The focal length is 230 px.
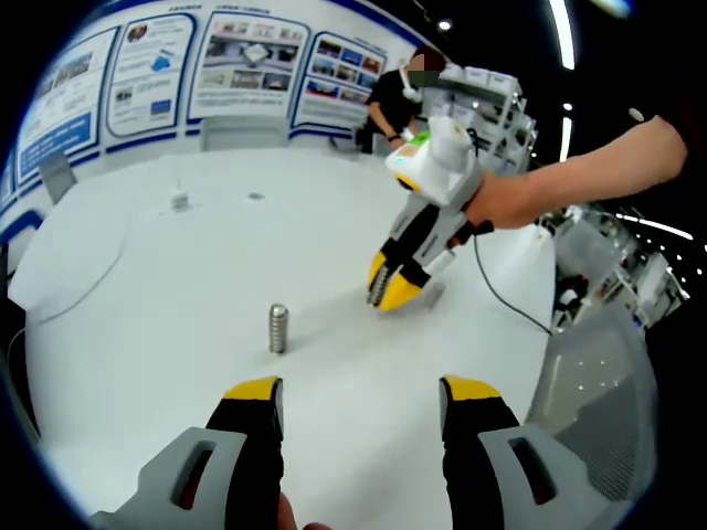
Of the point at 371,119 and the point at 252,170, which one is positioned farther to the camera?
the point at 371,119

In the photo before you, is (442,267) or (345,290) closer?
(442,267)

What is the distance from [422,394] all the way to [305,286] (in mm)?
180

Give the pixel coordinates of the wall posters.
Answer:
[238, 66]

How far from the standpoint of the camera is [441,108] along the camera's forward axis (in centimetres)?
206.5

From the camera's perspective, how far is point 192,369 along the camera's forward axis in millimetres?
155

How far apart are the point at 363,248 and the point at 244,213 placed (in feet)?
0.742

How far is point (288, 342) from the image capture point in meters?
0.211

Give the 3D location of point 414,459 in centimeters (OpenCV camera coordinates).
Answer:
(4.7, 15.6, 14.3)

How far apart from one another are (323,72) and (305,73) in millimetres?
193

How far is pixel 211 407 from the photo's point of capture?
0.448ft

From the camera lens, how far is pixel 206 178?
487mm

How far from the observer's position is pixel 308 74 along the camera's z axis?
5.225 feet

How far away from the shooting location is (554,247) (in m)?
0.933

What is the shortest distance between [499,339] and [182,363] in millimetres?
384

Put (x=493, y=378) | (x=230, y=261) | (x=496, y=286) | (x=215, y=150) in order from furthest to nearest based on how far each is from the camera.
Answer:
(x=215, y=150) > (x=496, y=286) > (x=230, y=261) > (x=493, y=378)

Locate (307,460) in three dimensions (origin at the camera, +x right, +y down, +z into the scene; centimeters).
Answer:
(-3.7, 14.1, 12.8)

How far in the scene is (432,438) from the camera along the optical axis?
0.161m
